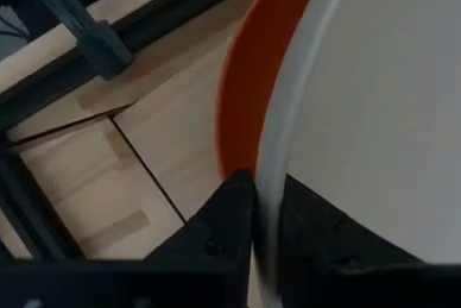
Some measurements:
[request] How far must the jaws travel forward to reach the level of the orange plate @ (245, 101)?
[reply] 2.5 inches
